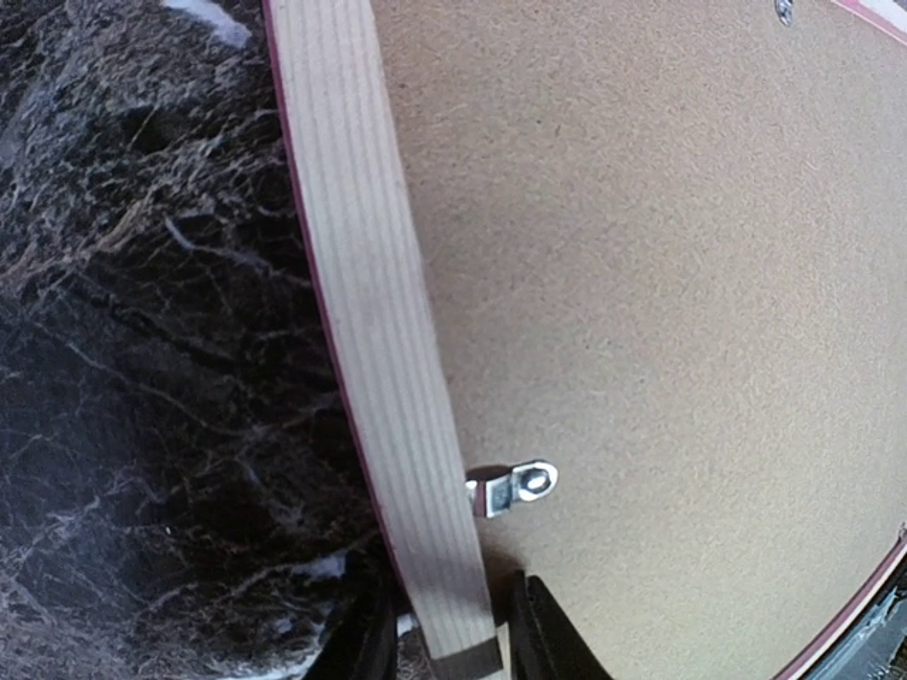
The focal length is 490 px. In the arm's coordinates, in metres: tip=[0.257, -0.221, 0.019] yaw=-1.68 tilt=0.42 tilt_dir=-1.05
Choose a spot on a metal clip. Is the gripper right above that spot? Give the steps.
Metal clip: pixel (496, 488)
Going straight down, the gripper lands at: (452, 599)
Gap right in the picture ~ 0.011 m
Gap up in the picture ~ 0.023 m
Picture right, in the arm's axes = (cos(yaw), sin(yaw)) = (cos(-1.68), sin(-1.68)) = (-0.109, -0.994)
Picture up, in the arm's axes = (-sin(yaw), cos(yaw)) = (0.994, -0.109)
Move = gap right * picture right + gap up * picture up = 0.011 * (-0.109, -0.994) + 0.023 * (0.994, -0.109) = (0.022, -0.013) m
Target = tip + move = (0.257, -0.221) + (0.022, -0.013) = (0.279, -0.234) m
Length of the move = sqrt(0.022**2 + (-0.013)**2) = 0.026 m
Lined up (within 0.02 m)? 0.026 >= 0.02, so no
